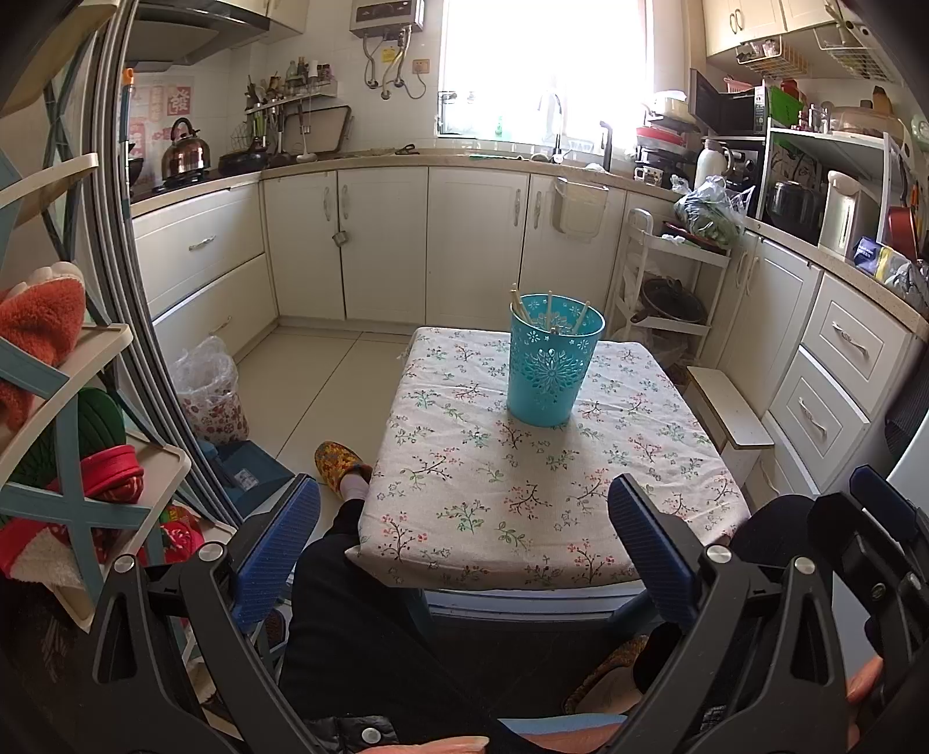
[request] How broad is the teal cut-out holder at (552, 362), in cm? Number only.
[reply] 11.4
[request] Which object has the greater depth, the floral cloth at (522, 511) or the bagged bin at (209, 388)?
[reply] bagged bin
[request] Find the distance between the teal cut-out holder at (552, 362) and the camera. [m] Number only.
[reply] 0.439
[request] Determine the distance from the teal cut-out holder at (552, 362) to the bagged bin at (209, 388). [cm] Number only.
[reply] 88.4
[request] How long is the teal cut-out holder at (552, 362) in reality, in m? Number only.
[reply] 0.197
